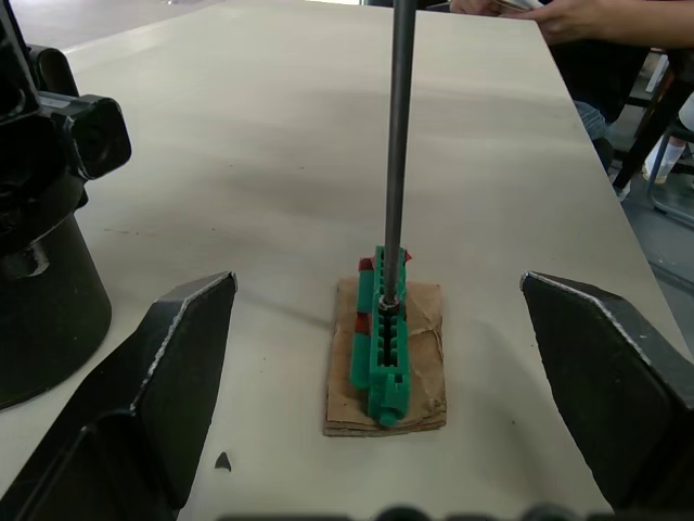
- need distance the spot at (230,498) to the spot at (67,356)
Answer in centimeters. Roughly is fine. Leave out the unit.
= 5
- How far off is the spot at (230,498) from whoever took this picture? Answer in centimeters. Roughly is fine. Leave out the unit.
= 8
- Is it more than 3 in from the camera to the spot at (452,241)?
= yes
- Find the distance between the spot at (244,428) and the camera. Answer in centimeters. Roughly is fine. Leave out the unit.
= 9
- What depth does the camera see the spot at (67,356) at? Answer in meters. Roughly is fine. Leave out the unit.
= 0.10
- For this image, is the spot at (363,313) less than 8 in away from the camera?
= yes
